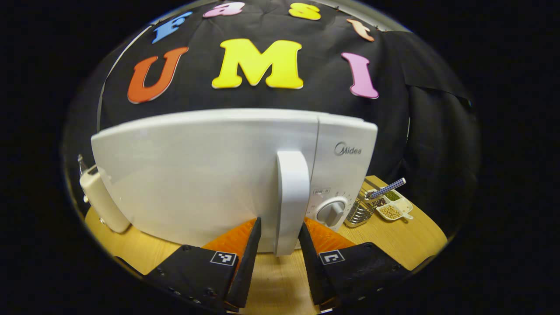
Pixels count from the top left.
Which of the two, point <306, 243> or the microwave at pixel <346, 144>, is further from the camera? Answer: The microwave at pixel <346, 144>
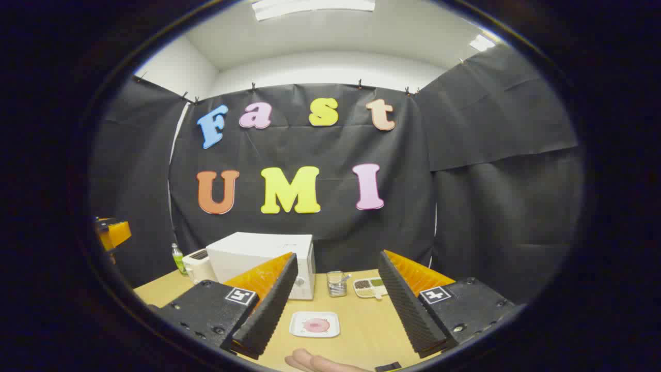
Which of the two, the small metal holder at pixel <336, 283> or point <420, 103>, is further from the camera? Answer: Point <420, 103>
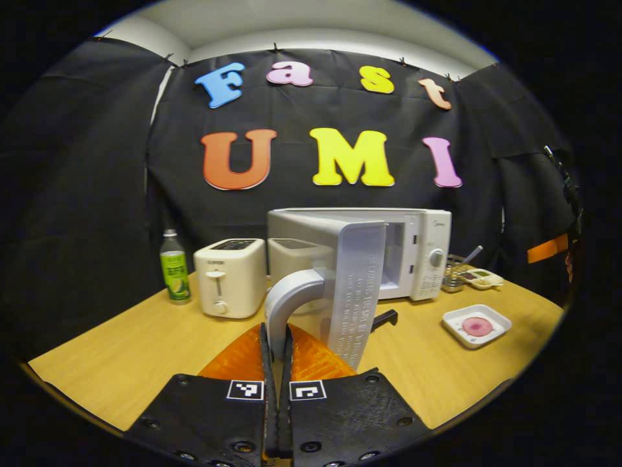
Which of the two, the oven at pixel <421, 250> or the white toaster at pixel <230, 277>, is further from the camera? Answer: The oven
